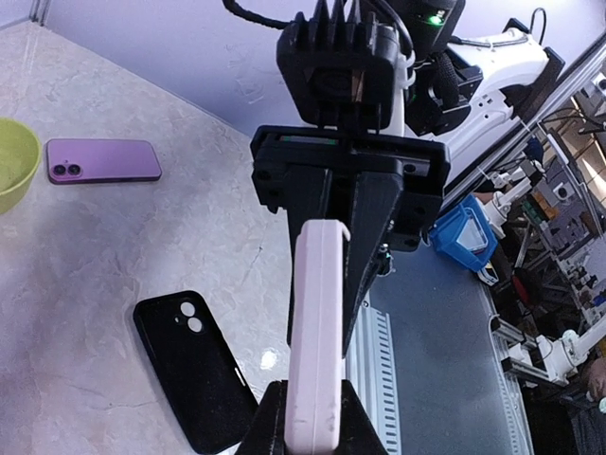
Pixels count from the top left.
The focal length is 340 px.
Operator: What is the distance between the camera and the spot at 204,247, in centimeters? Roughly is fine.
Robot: The camera is 38 centimeters from the spot at 204,247.
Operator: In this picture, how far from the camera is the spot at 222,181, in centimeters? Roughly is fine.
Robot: Around 47 centimeters.
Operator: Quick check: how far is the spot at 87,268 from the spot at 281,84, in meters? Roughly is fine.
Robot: Around 0.49 meters.
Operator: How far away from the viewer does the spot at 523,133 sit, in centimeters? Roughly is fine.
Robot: Depth: 59 centimeters.
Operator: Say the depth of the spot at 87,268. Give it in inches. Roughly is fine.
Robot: Approximately 11 inches.
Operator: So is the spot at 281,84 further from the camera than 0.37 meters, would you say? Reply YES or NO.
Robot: YES
